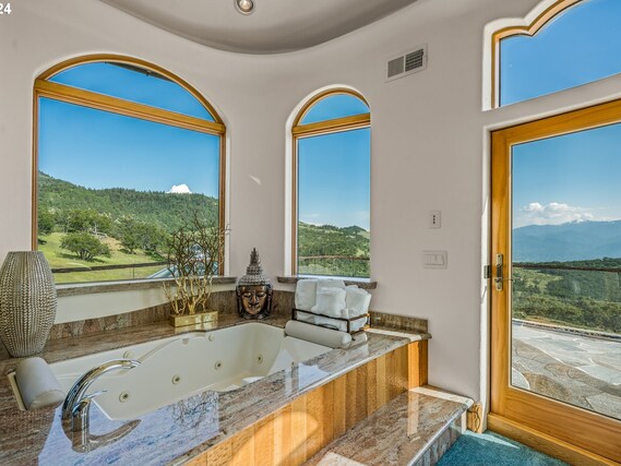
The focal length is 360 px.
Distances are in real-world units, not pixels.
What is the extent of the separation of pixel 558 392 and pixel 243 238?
240 centimetres

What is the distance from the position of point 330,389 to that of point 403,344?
2.21 feet

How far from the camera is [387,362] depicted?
75.4 inches

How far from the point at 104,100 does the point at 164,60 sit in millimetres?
527

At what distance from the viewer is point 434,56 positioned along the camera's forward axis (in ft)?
7.31

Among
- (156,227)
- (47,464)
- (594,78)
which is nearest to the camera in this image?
(47,464)

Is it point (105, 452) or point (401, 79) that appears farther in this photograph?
point (401, 79)

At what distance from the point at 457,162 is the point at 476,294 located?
0.79m

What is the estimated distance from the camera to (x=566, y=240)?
1.85m

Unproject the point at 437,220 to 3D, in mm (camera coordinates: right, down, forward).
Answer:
(789, -75, 2211)

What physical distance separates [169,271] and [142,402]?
99cm

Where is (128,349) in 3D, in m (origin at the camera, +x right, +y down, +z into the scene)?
(-1.02, 0.65, 1.99)

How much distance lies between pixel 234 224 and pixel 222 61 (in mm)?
1315

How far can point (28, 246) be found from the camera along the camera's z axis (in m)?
2.08

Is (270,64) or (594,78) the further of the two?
(270,64)

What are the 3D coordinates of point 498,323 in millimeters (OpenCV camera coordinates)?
(1087, 524, 2055)

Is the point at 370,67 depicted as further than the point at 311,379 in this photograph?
Yes

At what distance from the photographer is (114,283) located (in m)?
2.43

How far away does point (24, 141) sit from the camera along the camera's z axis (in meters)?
2.06

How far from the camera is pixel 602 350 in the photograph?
5.69 ft

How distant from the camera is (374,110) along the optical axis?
2.51 metres

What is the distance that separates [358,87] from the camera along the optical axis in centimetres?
260

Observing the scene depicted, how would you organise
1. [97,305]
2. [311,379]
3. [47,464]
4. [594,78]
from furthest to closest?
[97,305]
[594,78]
[311,379]
[47,464]
